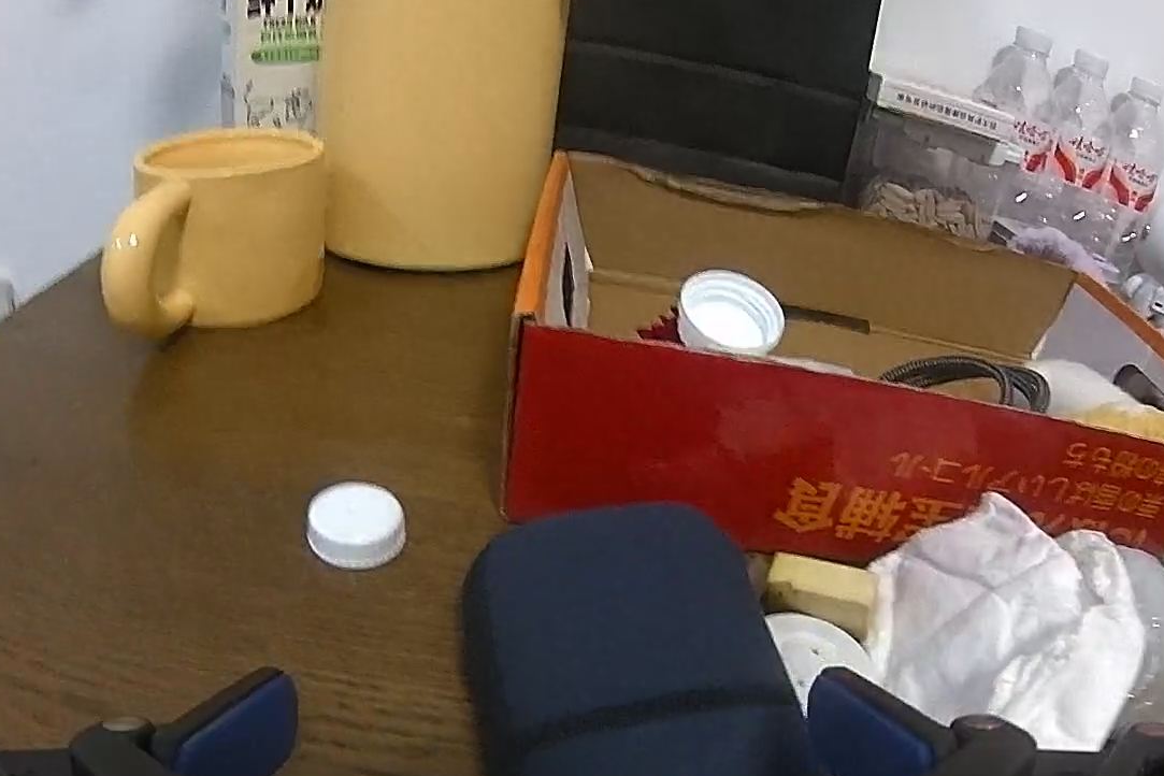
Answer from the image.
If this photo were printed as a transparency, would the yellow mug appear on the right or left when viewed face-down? right
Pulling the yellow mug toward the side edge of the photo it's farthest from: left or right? right
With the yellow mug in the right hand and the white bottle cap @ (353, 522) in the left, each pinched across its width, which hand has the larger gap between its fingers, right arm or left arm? right arm
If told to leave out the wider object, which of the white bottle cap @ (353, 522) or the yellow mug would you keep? the white bottle cap
